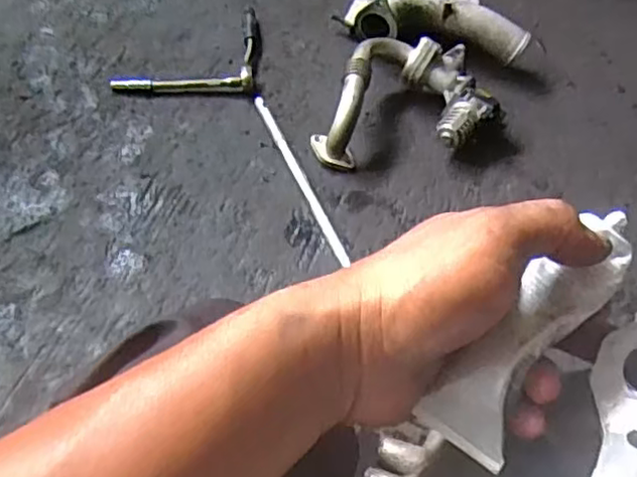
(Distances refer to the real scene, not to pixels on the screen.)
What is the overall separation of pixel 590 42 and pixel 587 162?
299 millimetres

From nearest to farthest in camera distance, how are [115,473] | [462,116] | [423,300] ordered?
1. [115,473]
2. [423,300]
3. [462,116]

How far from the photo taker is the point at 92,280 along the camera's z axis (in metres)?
0.848

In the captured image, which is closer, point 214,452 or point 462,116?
point 214,452

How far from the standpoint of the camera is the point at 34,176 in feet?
3.039

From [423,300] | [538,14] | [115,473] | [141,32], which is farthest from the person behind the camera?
[538,14]

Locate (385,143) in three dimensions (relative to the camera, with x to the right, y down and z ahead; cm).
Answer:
(10.2, -14.5, 102.3)

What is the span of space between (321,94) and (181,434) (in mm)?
895

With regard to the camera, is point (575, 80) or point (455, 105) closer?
point (455, 105)

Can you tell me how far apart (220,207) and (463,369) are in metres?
0.675

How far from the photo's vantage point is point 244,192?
0.952m

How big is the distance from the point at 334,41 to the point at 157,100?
1.045 feet

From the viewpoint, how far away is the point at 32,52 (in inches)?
41.94

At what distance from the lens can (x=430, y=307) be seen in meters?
0.250

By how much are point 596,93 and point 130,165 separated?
773 mm

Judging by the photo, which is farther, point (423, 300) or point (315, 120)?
point (315, 120)

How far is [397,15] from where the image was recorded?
3.539 feet

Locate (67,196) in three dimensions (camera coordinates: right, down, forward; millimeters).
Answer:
(-348, -58, 913)

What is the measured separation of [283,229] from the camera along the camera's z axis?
36.24 inches

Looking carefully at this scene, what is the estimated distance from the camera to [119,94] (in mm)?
1026

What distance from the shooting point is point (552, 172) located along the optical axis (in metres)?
1.029

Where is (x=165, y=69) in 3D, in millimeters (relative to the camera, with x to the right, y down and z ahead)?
(-245, -271, 1064)

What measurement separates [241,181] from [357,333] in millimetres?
728
